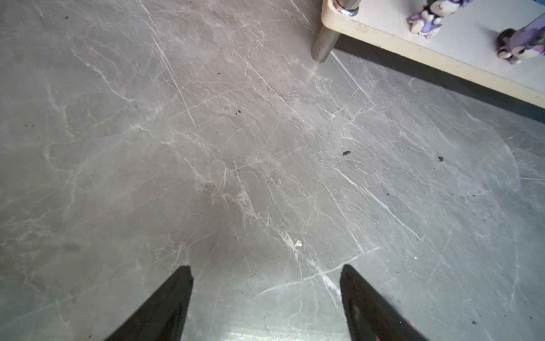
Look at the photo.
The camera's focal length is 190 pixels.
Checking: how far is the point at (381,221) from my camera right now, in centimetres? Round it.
22
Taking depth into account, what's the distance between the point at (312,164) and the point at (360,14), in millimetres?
161
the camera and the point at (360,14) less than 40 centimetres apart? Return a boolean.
True
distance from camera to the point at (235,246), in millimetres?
179
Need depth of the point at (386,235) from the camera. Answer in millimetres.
218
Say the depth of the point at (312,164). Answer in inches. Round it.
9
